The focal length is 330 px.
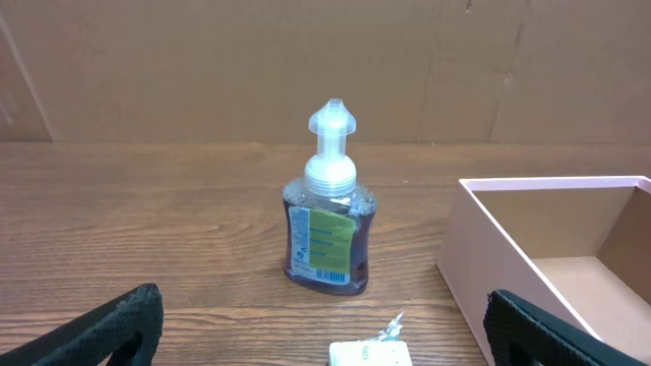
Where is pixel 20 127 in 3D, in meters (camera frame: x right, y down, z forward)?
(-0.530, -0.099, 0.567)

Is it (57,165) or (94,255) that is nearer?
(94,255)

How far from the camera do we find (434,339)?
10.77 inches

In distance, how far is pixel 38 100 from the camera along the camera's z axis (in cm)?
54.4

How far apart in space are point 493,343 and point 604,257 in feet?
1.197

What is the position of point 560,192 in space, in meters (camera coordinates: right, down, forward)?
(0.225, 0.008, 0.315)

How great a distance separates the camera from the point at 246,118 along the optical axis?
58.3 cm

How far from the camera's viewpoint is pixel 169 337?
0.268 metres

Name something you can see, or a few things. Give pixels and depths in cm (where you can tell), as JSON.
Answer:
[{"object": "brown cardboard wall", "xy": [304, 61], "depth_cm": 54.2}, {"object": "clear pump bottle", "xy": [328, 220]}, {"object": "small green-and-white packet", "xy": [370, 353]}]

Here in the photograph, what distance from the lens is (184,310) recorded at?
29.0 cm

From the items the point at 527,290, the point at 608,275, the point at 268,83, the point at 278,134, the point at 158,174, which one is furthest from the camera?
the point at 278,134

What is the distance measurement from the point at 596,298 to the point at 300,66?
487 millimetres

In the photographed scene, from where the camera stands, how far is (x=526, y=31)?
54.5cm

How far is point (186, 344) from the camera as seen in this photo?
26.3 cm

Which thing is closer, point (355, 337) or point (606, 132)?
point (355, 337)

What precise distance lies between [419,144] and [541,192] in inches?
12.85

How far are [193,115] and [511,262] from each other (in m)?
0.530

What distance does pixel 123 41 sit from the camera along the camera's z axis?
0.508 metres
